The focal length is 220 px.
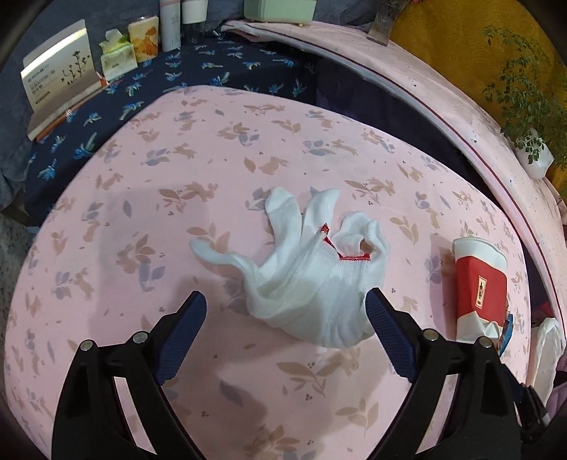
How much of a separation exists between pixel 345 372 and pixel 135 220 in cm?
18.9

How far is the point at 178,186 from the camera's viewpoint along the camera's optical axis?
0.167 m

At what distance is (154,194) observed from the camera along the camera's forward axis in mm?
161

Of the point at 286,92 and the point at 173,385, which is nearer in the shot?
the point at 173,385

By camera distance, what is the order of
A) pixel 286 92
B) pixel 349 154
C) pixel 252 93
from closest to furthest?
pixel 349 154 < pixel 252 93 < pixel 286 92

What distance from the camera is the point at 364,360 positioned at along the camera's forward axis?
0.117 metres

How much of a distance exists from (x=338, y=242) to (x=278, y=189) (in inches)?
2.44

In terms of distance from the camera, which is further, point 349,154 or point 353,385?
point 349,154

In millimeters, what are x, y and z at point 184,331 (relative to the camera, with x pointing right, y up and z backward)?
(-43, -44, -81)

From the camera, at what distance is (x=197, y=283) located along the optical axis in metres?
0.131

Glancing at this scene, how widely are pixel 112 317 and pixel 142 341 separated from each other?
0.270ft

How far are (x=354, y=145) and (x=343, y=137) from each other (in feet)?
0.052

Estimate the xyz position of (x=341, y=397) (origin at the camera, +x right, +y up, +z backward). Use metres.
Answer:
(0.036, -0.105, -0.104)

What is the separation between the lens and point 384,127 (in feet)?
1.573

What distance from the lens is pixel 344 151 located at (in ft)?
0.684

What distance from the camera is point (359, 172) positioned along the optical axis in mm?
195

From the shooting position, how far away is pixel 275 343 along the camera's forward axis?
0.117 meters

